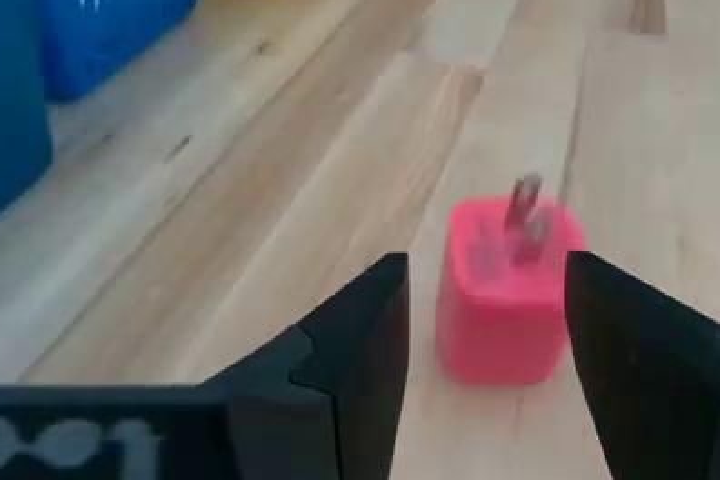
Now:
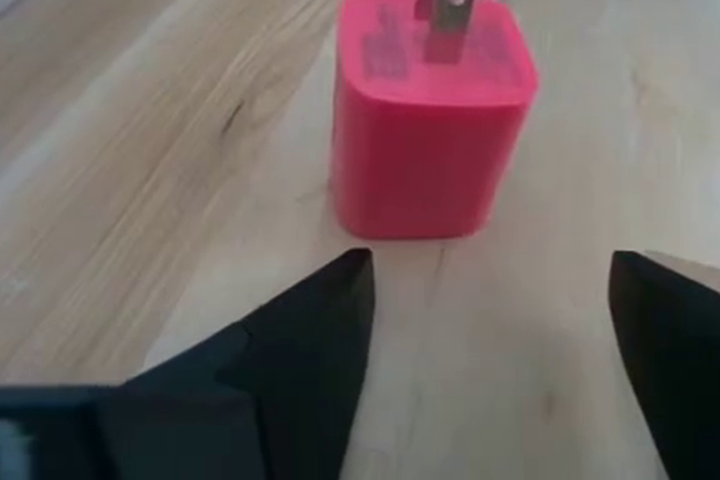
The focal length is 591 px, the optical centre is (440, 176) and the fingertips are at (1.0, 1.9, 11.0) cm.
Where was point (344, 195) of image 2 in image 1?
[448, 356]
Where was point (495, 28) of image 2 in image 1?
[561, 238]
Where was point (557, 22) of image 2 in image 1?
[614, 187]
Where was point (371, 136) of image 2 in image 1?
[471, 322]
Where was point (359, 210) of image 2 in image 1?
[458, 367]
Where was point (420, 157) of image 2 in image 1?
[506, 335]
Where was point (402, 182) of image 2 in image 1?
[492, 351]
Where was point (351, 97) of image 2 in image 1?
[458, 293]
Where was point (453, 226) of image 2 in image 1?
[528, 382]
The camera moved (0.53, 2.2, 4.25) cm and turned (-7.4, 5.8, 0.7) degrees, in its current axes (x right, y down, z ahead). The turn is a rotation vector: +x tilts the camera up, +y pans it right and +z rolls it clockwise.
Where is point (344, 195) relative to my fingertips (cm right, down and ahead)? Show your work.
Same point in image 1: (448, 356)
Lens distortion: small
Without the rotation = (448, 356) rotated by (7.4, -5.8, -0.7) degrees = (390, 276)
Disparity in y = 276 − 195 = 81 px
Pixels from centre = 276 − 176 = 100 px
Depth = (focal length × move down − pixels from centre × move ahead) / disparity = (591 × 2.2 − 100 × 4.25) / 81 = (1300.2 − 425) / 81 = 875.2 / 81 = 10.8 cm
Right of the camera = (x − centre x) × depth / focal length = (344 − 440) × 10.8 / 591 = -1.8 cm
Down from the camera = (y − centre y) × depth / focal length = (195 − 176) × 10.8 / 591 = 0.3 cm
Offset = (right, down, depth) − fingertips = (-1.8, 0.3, 10.8) − (1.0, 1.9, 11.0) = (-2.8, -1.6, -0.2) cm
Between the fingers? maybe
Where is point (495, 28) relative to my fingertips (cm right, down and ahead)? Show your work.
Same point in image 1: (561, 238)
Lens distortion: small
Without the rotation = (561, 238) rotated by (7.4, -5.8, -0.7) degrees = (499, 160)
Disparity in y = 160 − 28 = 132 px
Pixels from centre = 160 − 176 = -16 px
Depth = (focal length × move down − pixels from centre × move ahead) / disparity = (591 × 2.2 − (-16) × 4.25) / 132 = (1300.2 − (-68)) / 132 = 1368.2 / 132 = 10.4 cm
Right of the camera = (x − centre x) × depth / focal length = (495 − 440) × 10.4 / 591 = 1.0 cm
Down from the camera = (y − centre y) × depth / focal length = (28 − 176) × 10.4 / 591 = -2.6 cm
Offset = (right, down, depth) − fingertips = (1.0, -2.6, 10.4) − (1.0, 1.9, 11.0) = (0.0, -4.5, -0.6) cm
Between the fingers? no
